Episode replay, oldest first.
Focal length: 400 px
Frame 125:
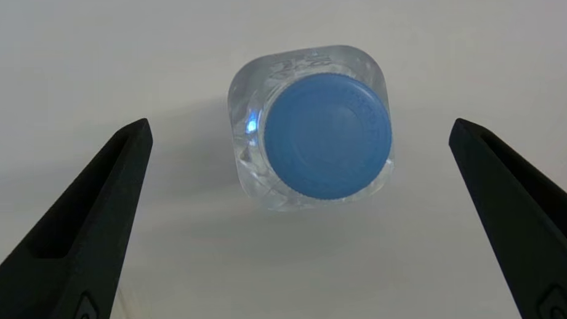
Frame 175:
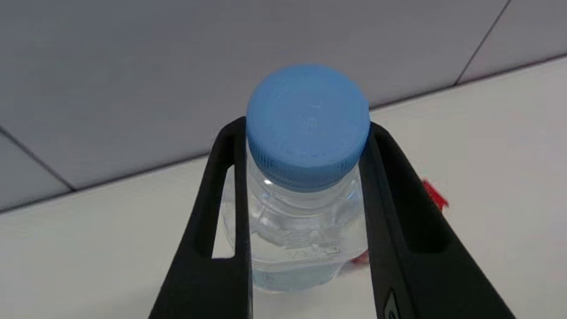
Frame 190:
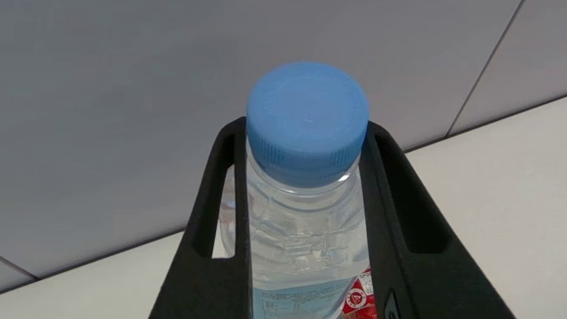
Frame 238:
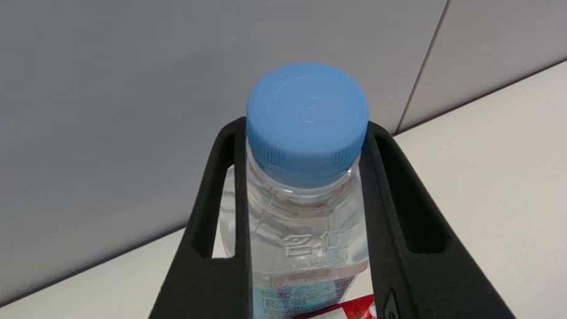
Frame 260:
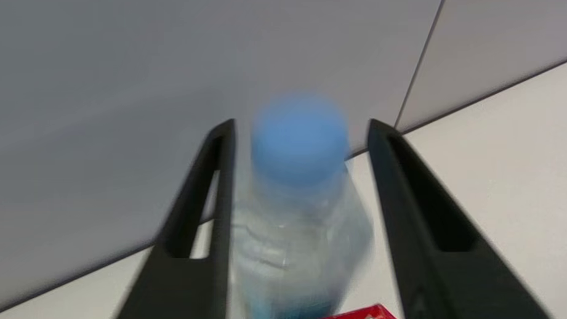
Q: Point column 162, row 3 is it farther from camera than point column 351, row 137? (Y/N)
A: N
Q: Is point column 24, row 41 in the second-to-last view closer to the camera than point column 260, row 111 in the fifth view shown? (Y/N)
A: Y
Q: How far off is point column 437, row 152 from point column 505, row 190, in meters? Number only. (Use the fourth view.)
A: 0.062
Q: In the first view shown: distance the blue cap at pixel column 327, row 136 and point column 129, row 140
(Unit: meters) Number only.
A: 0.053
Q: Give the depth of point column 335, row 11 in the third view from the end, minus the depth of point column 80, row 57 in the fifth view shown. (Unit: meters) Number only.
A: 0.064
